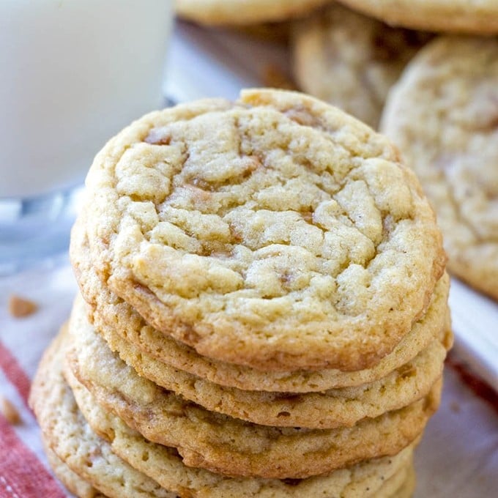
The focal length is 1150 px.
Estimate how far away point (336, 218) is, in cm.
24.3
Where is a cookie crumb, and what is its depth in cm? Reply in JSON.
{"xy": [21, 306], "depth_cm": 31.2}
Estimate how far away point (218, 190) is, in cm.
24.5
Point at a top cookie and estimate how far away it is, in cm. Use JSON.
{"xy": [266, 233], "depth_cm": 23.7}
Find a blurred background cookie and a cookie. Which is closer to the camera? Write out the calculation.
Blurred background cookie: pixel (351, 59), depth ≈ 36.6 cm
Cookie: pixel (280, 403), depth ≈ 22.8 cm
Comparison: 22.8 < 36.6
Answer: cookie
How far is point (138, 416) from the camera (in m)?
0.234
